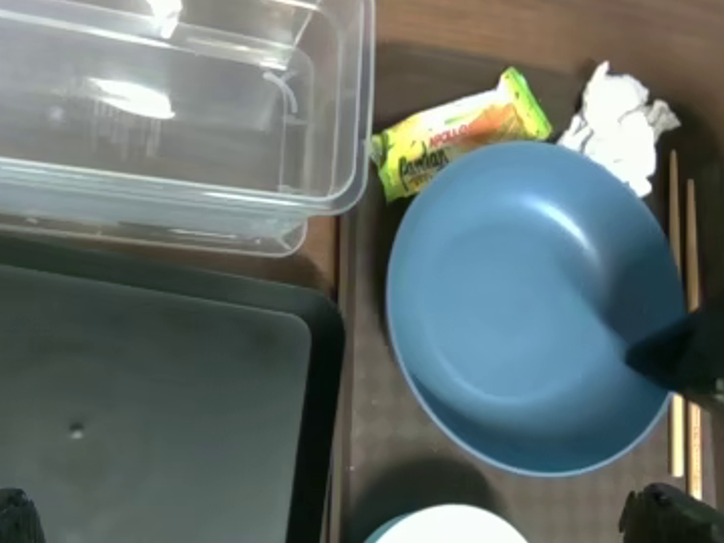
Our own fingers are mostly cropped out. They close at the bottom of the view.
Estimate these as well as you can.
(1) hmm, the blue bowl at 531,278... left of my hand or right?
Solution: To reach the blue bowl at 531,278, the hand has to go right.
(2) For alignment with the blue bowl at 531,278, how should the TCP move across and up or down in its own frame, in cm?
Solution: In the gripper's own frame, pointing the fingers straight at the blue bowl at 531,278 calls for a shift of 13.4 centimeters to the right and 11.0 centimeters down.
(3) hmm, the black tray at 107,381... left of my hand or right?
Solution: To reach the black tray at 107,381, the hand has to go left.
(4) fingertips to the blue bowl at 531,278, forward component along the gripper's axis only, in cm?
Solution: The approach-axis offset between the TCP and the blue bowl at 531,278 is 32.0 centimeters.
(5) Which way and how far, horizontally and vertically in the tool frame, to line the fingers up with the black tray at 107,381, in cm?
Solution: The in-plane displacement from the gripper axis to the black tray at 107,381 amounts to 12.3 centimeters to the left and 13.2 centimeters down.
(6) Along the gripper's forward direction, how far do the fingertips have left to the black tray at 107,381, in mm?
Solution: Only counting the approach direction, the black tray at 107,381 is forward of the fingertip plane by 232 millimeters.
